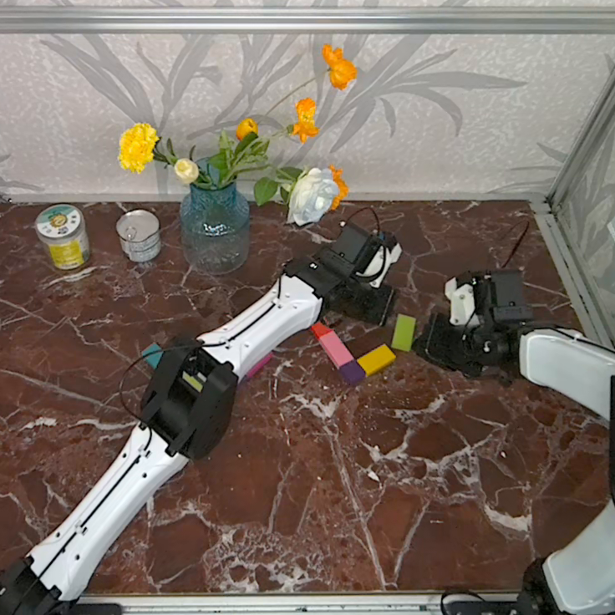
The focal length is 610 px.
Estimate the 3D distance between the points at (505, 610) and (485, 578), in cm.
4.2
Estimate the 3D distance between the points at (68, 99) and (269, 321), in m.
0.603
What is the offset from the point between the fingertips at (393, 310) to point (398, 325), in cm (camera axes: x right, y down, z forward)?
0.7, 2.5, -0.4
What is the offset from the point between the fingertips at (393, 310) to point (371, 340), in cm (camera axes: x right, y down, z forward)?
-3.8, 5.0, -0.7
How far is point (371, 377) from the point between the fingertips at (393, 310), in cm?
12.5
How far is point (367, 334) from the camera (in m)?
1.036
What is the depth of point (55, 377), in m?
0.979
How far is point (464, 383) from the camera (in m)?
0.978
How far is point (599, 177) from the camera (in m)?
1.154
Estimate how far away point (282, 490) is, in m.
0.868
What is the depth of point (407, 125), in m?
1.152
